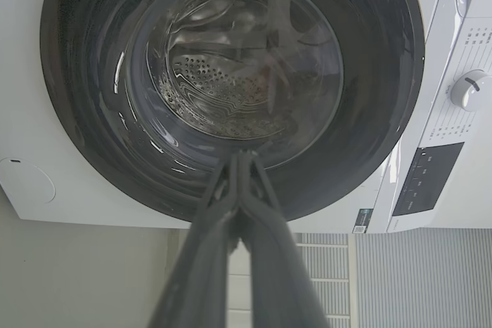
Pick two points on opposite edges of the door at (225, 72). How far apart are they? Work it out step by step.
Real span ≈ 48.5 cm
Endpoints: (44, 72), (421, 72)
Span in pixels = 421 - 44 = 377 px
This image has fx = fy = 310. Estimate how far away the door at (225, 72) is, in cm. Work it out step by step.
Distance from the camera = focal length × real span / span in pixels = 310 × 48.5 / 377 = 39.9 cm
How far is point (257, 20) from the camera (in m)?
0.43
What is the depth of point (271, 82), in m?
0.48
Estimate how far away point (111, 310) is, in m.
1.08
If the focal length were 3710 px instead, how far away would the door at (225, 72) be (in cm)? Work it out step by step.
Distance from the camera = focal length × real span / span in pixels = 3710 × 48.5 / 377 = 477.3 cm
